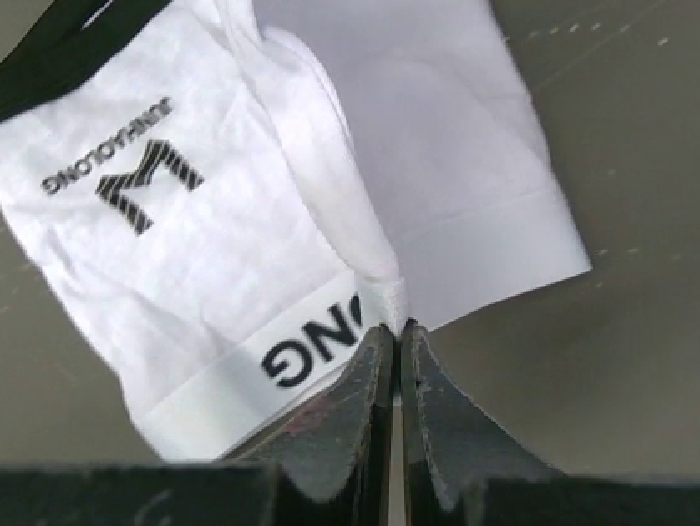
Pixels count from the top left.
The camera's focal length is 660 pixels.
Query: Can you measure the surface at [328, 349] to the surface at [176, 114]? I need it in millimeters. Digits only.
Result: 109
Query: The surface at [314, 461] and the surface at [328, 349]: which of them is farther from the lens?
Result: surface at [328, 349]
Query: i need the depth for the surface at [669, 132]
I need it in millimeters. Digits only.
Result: 249
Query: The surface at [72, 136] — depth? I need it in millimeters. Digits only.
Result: 264
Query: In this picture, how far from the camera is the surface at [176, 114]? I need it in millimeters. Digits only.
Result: 262
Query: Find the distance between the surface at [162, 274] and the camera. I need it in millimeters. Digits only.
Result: 262
